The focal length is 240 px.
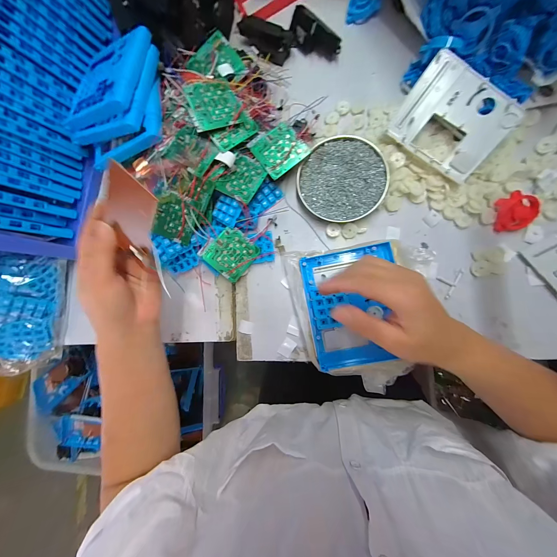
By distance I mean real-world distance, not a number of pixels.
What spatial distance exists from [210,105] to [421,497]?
53.4 centimetres

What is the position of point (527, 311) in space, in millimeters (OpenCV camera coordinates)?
(360, 48, 346)

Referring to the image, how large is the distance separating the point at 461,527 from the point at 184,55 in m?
0.678

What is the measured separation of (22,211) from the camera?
1.236 ft

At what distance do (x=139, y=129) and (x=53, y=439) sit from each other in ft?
3.055

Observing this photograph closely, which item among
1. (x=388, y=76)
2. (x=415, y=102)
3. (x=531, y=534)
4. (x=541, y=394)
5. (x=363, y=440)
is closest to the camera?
(x=531, y=534)

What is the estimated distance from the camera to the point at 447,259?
367 millimetres

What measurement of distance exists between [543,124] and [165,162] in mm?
576

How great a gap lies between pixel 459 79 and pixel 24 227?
670mm

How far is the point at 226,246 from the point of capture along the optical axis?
38.4 cm

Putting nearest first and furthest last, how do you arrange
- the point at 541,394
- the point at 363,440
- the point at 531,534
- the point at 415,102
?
the point at 531,534
the point at 541,394
the point at 363,440
the point at 415,102

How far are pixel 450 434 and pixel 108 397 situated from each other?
40.3 centimetres

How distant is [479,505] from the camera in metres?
0.220

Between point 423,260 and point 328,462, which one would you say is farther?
point 423,260

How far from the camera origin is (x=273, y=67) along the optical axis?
1.294 ft

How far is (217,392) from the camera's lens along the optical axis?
28.32 inches

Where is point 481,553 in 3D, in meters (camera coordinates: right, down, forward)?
(0.158, 0.214, 0.186)

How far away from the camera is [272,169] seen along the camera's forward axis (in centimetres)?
37.2

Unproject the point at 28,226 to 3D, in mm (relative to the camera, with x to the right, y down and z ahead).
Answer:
(-388, -81, 370)

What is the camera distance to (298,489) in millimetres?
242

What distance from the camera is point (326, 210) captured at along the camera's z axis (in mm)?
390

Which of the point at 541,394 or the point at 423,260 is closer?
the point at 541,394

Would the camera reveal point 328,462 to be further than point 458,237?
No
